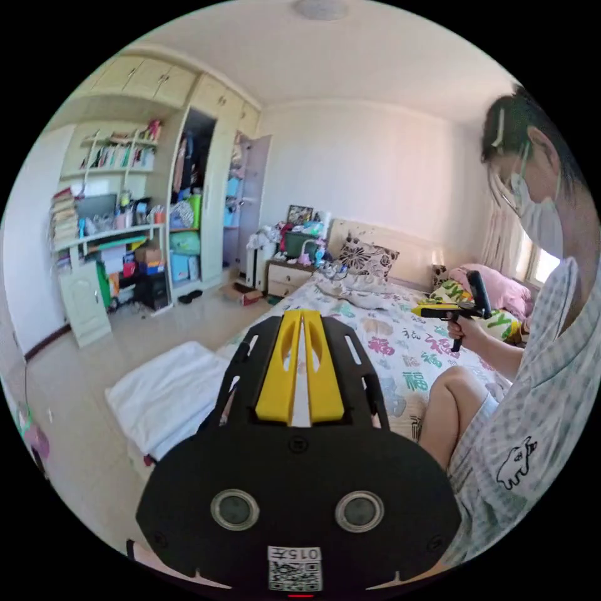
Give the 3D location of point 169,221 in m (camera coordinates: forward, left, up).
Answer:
(1.686, 1.673, 1.057)

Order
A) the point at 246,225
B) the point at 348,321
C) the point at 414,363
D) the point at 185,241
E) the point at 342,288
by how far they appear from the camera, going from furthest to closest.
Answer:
the point at 246,225 → the point at 185,241 → the point at 342,288 → the point at 348,321 → the point at 414,363

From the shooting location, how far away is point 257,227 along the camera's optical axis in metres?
2.844

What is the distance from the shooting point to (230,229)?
9.261 feet

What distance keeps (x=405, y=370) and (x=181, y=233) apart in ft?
9.123

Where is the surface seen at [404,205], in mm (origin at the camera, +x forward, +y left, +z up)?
(2021, -1466, 1431)

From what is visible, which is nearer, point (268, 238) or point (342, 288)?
point (342, 288)

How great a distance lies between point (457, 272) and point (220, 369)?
241.3 cm

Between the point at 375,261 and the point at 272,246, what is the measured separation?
4.656 feet

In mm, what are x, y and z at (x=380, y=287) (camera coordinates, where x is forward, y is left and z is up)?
(1755, -836, 192)

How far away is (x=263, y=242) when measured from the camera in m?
2.243

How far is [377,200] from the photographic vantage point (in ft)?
7.002

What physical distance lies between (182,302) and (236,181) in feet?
7.339

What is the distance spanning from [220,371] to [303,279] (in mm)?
1815

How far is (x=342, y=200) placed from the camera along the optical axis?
2.305m

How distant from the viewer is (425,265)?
2155 mm

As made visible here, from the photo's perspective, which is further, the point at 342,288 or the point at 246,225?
the point at 246,225

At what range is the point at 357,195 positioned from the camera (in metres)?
2.208

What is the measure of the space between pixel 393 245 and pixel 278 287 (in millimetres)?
1752

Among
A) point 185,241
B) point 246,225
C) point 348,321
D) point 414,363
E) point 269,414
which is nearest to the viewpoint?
point 269,414

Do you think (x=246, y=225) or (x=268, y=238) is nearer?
(x=268, y=238)

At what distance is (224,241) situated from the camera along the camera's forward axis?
281.1cm

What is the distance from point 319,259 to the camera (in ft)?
7.382
